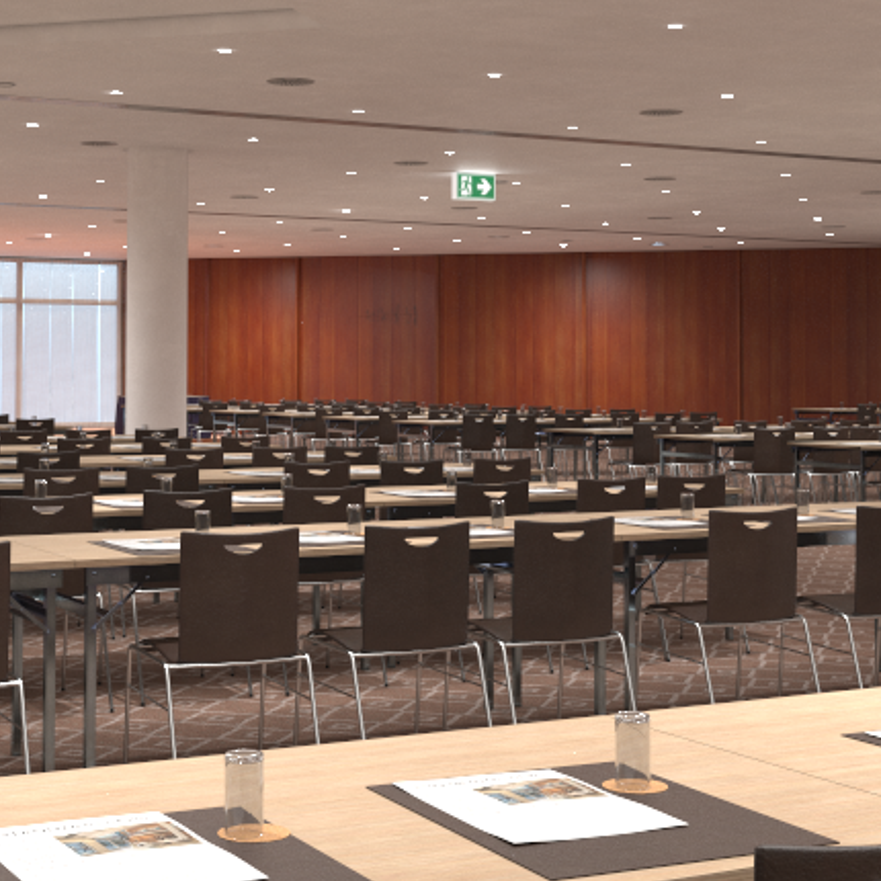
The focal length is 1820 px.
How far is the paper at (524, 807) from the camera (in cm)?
271.9
